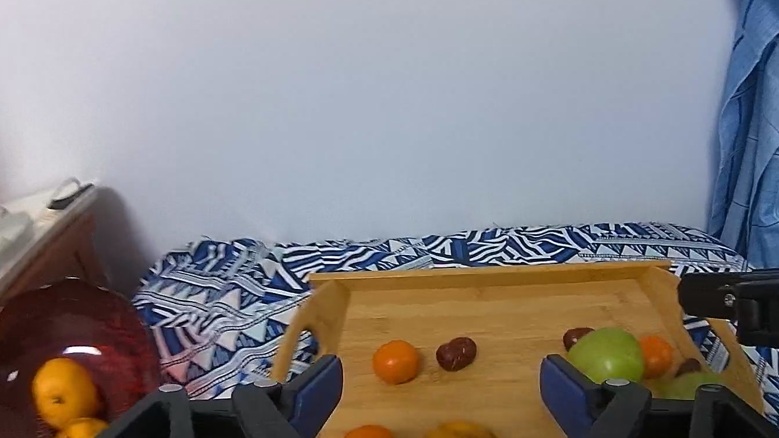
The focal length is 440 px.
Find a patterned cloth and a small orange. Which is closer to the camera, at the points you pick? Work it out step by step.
Patterned cloth: at (218, 305), depth: about 41.8 cm
Small orange: at (395, 360), depth: about 31.4 cm
Compare the depths: 31.4 < 41.8
Closer: small orange
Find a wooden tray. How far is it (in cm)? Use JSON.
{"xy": [515, 313], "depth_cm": 39.1}
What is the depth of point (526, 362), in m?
0.34
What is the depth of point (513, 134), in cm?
54.7
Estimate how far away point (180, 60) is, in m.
0.43
